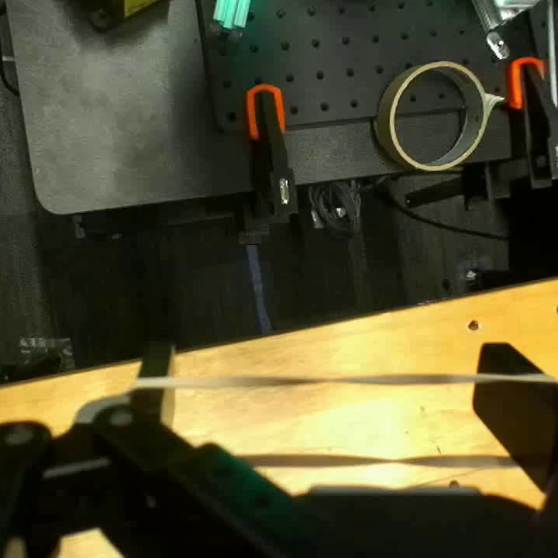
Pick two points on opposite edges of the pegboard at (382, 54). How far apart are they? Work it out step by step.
Physical size ≈ 26.0 cm
Endpoints: (206, 68), (488, 47)
Size in pixels = √((488 - 206)² + (68 - 47)²) = 283 px
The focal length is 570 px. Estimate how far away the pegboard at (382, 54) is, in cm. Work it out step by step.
Distance = focal length × physical size / size in pixels = 570 × 26.0 / 283 = 52.4 cm
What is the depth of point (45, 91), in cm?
48.0
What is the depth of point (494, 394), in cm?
15.0
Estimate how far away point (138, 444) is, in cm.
10.6
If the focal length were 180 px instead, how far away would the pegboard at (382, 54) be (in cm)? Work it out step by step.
Distance = focal length × physical size / size in pixels = 180 × 26.0 / 283 = 16.5 cm
